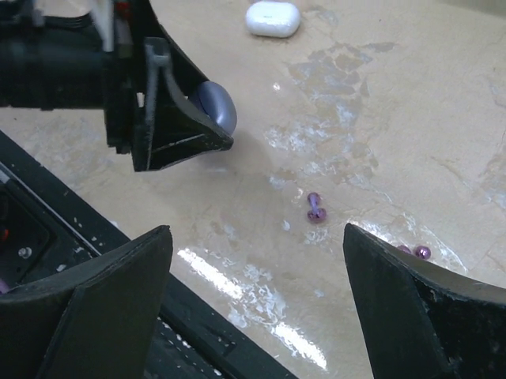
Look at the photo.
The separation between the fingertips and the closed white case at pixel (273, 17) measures 30.5 cm.
